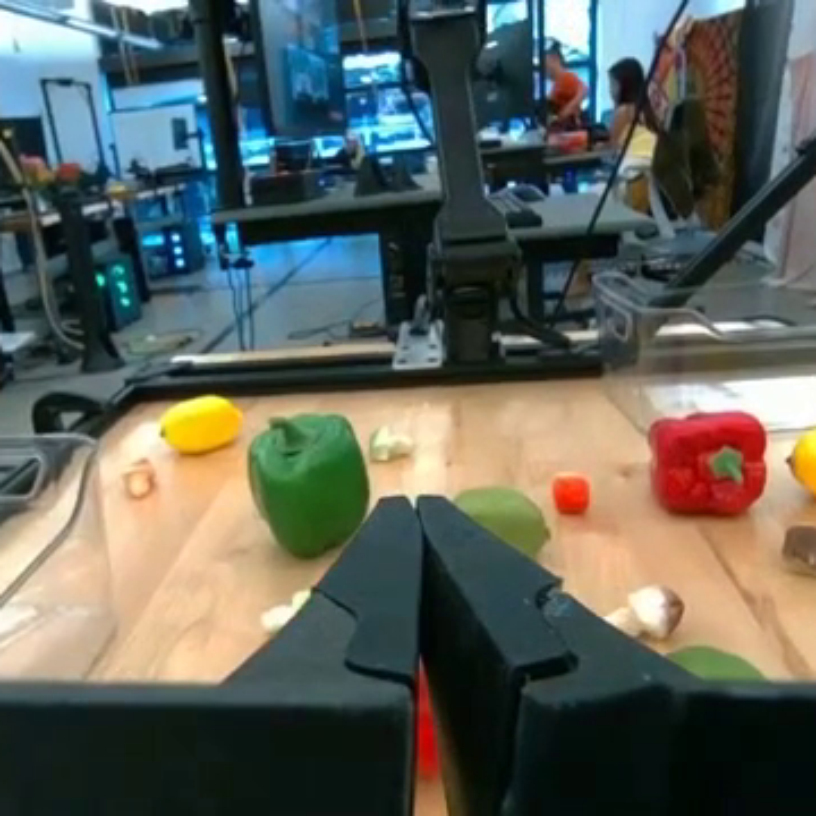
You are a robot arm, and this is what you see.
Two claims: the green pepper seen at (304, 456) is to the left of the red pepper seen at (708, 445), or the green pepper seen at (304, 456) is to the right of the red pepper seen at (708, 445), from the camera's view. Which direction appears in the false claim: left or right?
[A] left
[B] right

[B] right

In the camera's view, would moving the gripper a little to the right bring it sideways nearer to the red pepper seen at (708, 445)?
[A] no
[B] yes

[B] yes

